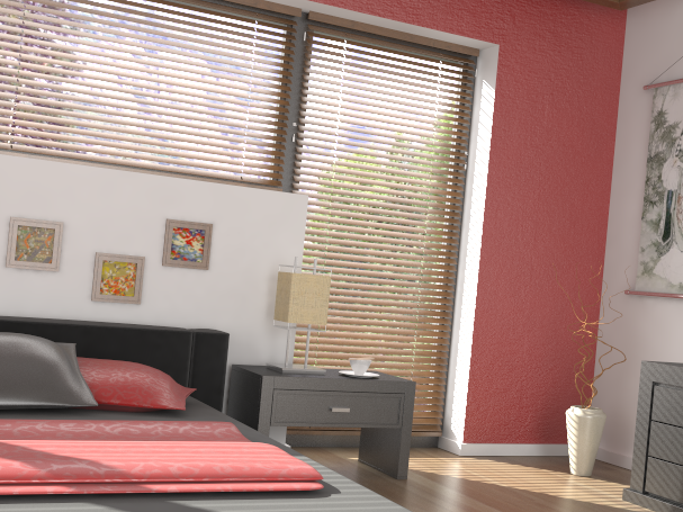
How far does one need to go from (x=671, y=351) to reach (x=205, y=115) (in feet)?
8.29

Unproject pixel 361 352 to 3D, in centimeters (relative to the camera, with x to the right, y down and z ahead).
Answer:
(10, 48, 497)

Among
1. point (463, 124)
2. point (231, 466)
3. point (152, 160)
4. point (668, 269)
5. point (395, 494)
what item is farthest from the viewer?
point (463, 124)

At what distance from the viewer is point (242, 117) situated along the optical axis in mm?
4715

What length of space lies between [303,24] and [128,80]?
2.91ft

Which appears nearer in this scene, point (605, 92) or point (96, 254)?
point (96, 254)

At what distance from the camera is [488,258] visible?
507cm

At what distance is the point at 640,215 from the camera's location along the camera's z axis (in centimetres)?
514

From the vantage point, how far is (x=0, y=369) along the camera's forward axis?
3.28m

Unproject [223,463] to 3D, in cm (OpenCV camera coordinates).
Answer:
(-29, 51, 246)

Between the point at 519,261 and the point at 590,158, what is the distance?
72 cm

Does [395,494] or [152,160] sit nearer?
[395,494]

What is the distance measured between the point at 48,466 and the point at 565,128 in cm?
368

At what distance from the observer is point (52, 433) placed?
2.80m

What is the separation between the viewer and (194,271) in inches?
171

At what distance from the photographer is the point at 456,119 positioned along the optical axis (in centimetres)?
518

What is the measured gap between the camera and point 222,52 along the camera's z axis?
15.3 feet

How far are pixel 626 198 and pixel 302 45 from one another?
1892mm

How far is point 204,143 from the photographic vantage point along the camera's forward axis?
15.2 feet

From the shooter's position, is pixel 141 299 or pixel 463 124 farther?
pixel 463 124

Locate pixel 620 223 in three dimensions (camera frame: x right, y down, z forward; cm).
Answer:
(150, -18, 528)

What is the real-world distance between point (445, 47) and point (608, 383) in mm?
1967

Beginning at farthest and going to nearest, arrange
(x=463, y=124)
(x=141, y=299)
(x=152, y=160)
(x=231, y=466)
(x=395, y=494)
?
(x=463, y=124), (x=152, y=160), (x=141, y=299), (x=395, y=494), (x=231, y=466)
